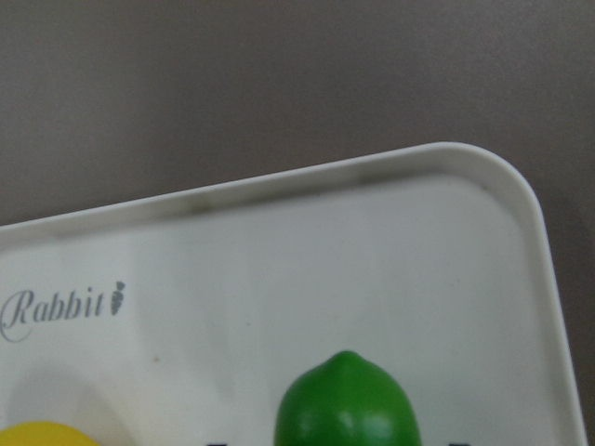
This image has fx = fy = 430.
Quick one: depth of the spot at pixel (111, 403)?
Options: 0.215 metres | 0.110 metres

0.215 metres

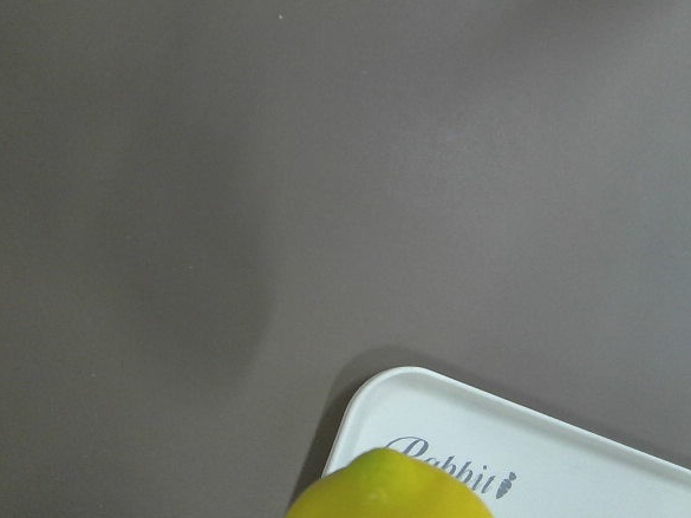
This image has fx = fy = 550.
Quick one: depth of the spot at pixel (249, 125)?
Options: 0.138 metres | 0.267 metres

0.267 metres

